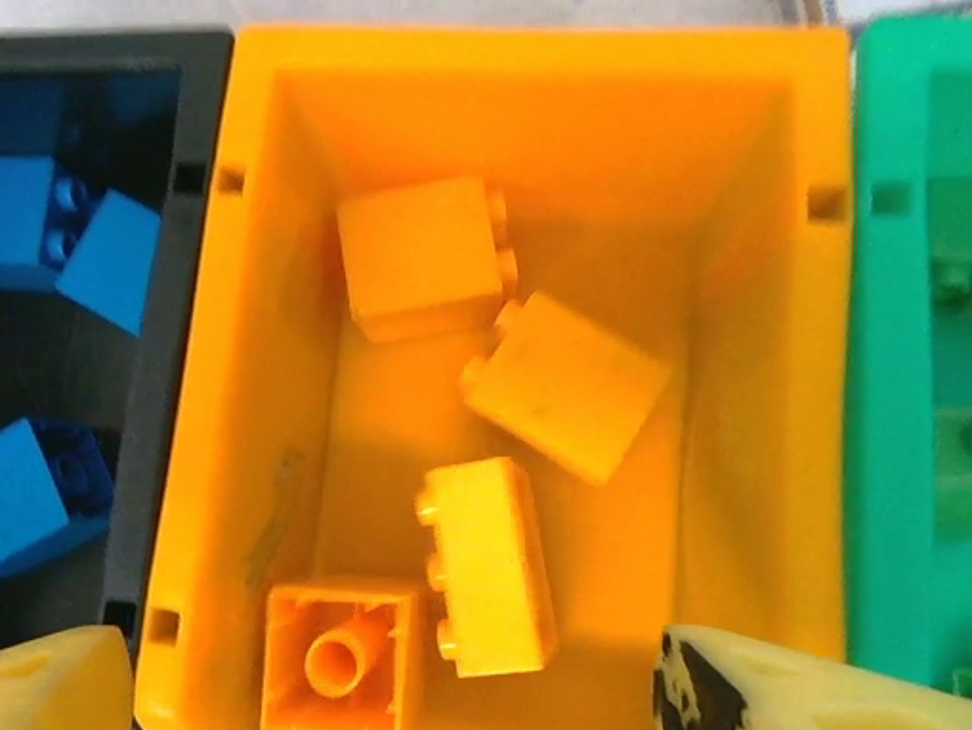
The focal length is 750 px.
Lining up the fingers on the smaller blue brick at (8, 216) means moving them 4 inches left and 1 inch up.
The orange bin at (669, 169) is at a depth of 7 inches.
Of the orange-yellow lego at (487, 566) and the small blue brick at (12, 503), the one closer to the gripper's fingertips is the orange-yellow lego.
Pointing the TCP at the orange bin means moving it in the image up.
Relative to my fingers, the orange bin is on my right.
The forward offset of the smaller blue brick at (8, 216) from the gripper's fingertips along the approach axis is 6 inches.
